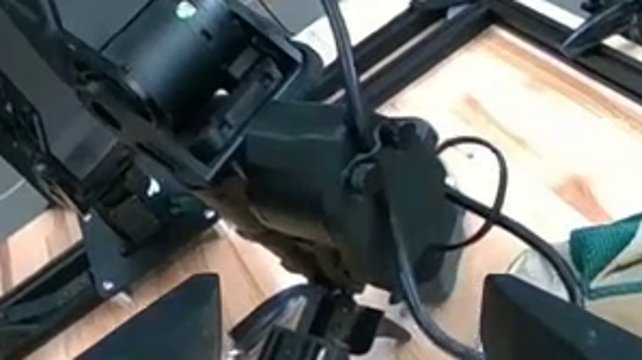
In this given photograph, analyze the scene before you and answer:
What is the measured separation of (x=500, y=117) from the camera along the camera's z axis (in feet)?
1.862

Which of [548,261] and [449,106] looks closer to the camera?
[548,261]

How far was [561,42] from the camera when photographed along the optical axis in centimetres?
57.5

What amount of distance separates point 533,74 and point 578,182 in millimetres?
126

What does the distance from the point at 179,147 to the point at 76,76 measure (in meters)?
0.057

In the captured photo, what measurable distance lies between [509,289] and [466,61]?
556 millimetres

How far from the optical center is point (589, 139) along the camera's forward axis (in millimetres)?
515

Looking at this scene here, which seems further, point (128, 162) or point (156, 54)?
point (128, 162)

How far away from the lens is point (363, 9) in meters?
0.747

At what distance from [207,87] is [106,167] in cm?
26.8

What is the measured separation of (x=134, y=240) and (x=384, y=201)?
0.369m

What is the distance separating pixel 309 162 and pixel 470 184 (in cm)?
27.3

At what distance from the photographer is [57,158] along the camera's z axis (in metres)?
0.518

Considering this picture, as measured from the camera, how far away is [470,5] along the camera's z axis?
0.650 metres

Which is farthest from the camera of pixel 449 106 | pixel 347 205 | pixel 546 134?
pixel 449 106

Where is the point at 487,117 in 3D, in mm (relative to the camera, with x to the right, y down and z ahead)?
(135, -51, 573)

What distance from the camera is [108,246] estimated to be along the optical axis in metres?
0.627

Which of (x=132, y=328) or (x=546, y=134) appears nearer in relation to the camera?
(x=132, y=328)

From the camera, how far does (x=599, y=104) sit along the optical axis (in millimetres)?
532

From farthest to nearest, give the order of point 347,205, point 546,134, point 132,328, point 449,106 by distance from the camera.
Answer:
point 449,106, point 546,134, point 347,205, point 132,328

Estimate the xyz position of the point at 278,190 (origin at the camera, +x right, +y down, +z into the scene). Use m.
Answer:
(-0.018, 0.005, 0.303)

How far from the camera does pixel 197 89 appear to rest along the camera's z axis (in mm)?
316

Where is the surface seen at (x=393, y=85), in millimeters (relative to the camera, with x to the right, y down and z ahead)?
(65, -86, 640)
